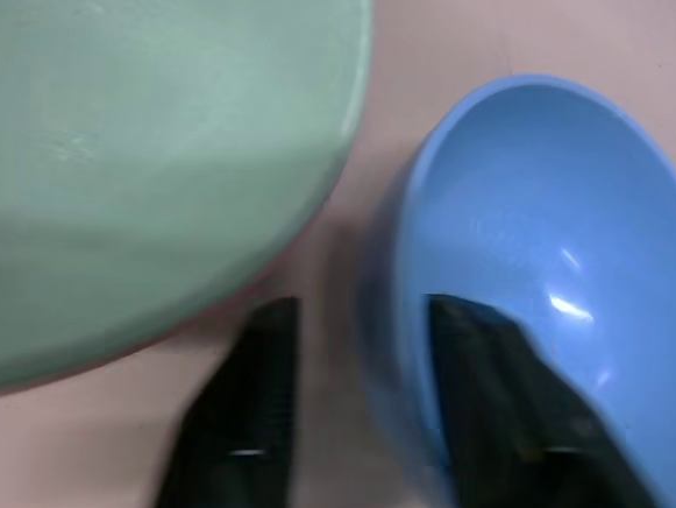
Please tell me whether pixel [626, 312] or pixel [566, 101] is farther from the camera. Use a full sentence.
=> When pixel [626, 312] and pixel [566, 101] are compared by camera distance, the farther is pixel [626, 312].
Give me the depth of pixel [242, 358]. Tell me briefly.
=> In camera coordinates, pixel [242, 358] has a depth of 2.9 in.
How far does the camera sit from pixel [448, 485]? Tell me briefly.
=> The camera's distance to pixel [448, 485] comes out to 3.2 in.
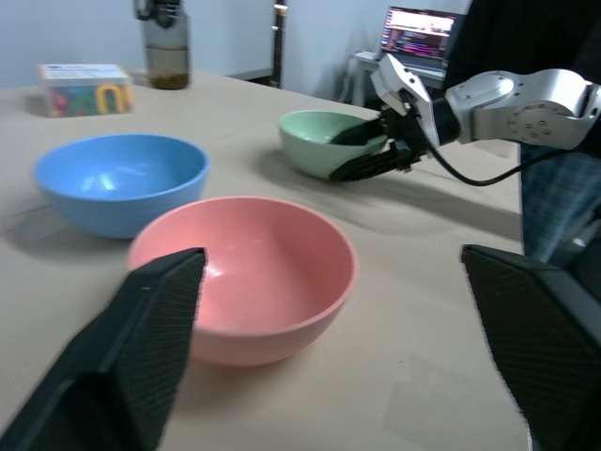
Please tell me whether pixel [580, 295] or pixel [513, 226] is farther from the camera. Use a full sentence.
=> When pixel [580, 295] and pixel [513, 226] are compared by camera distance, the farther is pixel [513, 226].
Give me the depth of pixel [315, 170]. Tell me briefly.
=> In camera coordinates, pixel [315, 170] has a depth of 16.7 in.
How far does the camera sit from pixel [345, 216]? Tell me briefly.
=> The camera's distance to pixel [345, 216] comes out to 14.9 in.
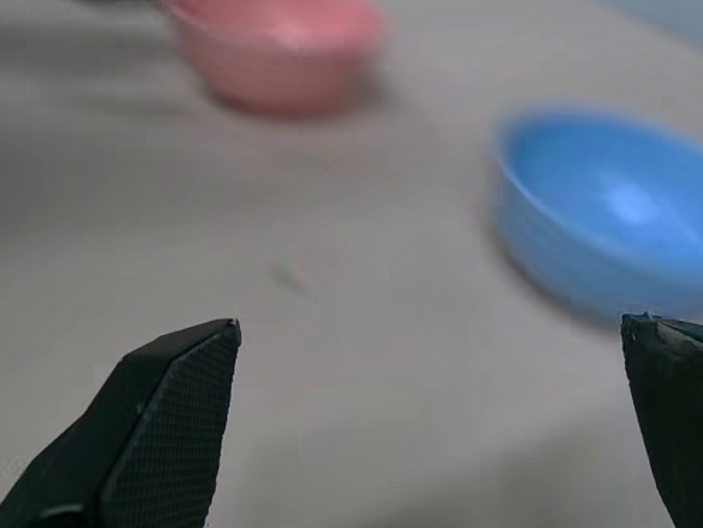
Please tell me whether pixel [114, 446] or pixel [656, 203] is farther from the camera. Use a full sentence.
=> When pixel [114, 446] and pixel [656, 203] are compared by camera distance, the farther is pixel [656, 203].
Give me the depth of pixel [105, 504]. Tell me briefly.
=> In camera coordinates, pixel [105, 504] has a depth of 2.3 in.
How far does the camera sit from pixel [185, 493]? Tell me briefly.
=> The camera's distance to pixel [185, 493] comes out to 3.0 in.
